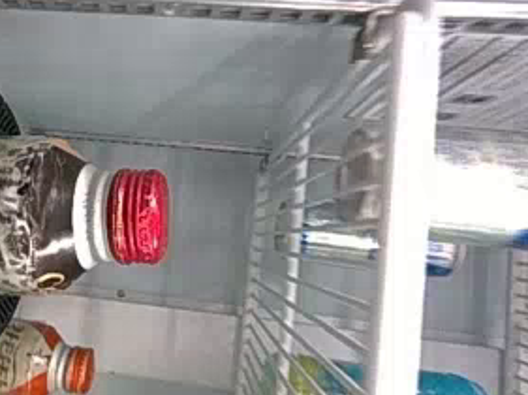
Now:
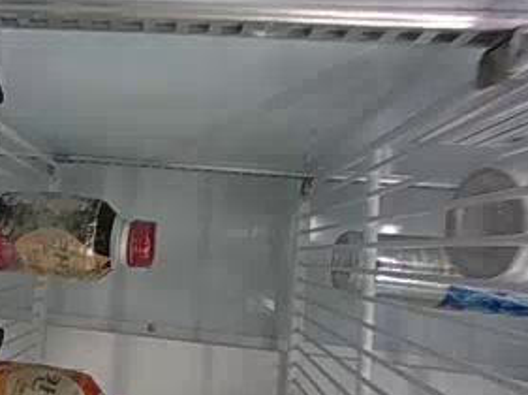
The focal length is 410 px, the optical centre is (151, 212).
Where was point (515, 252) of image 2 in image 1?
[363, 196]
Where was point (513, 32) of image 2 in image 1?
[369, 14]
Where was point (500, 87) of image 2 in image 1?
[371, 60]
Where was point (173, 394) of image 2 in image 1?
[140, 353]
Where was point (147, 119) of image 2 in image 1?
[105, 94]
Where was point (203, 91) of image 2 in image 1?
[144, 66]
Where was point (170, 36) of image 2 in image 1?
[97, 15]
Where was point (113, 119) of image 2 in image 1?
[75, 94]
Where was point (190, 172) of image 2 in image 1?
[161, 149]
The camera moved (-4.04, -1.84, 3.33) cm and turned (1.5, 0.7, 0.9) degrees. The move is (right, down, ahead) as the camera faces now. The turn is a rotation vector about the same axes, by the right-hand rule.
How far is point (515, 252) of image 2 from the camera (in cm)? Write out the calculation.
Same point in image 1: (363, 196)
Lens distortion: too large to triangulate
Depth by eye ~ 14.8 cm
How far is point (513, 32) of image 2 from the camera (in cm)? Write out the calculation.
Same point in image 1: (369, 14)
Lens distortion: small
With the camera's turn undone = (369, 14) rotated by (-1.5, -0.7, -0.9) degrees = (357, 25)
Shift in x = 357 - 513 = -156 px
Pixels from centre = 357 - 151 = 206 px
Depth = (focal length * move right - pixels from centre * move ahead) / shift = (410 * (-4.04) - 206 * 3.33) / (-156) = (-1656.4 - 685.98) / (-156) = -2342.38 / (-156) = 15.0 cm
